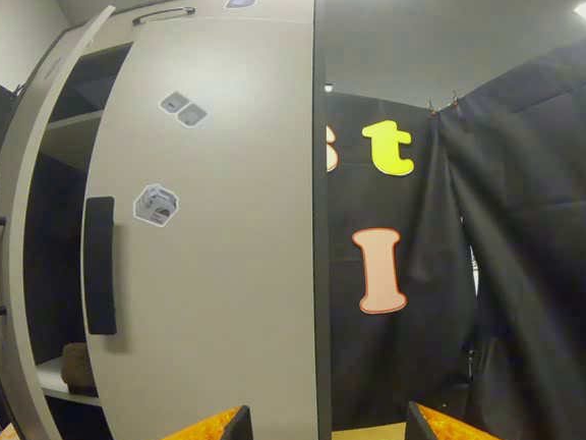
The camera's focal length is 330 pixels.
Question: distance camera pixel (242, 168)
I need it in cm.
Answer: Maybe 32.2 cm.

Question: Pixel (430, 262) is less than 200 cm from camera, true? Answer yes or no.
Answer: Yes

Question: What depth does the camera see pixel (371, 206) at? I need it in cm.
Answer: Estimated at 111.3 cm.

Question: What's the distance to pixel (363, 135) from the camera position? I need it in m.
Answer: Its depth is about 1.200 m.

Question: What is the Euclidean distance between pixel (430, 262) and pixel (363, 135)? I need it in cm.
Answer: Somewhere around 59.2 cm.

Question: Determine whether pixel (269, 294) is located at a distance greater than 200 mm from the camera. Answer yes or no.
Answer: Yes

